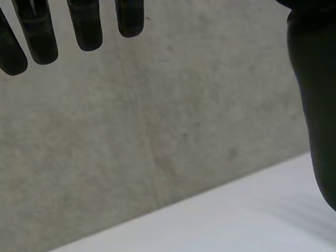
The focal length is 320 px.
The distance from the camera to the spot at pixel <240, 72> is 79.1 centimetres.
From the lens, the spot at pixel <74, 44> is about 64.4 centimetres away.
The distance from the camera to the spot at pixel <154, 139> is 72.4 centimetres.
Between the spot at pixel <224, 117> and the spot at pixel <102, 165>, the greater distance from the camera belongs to the spot at pixel <224, 117>.
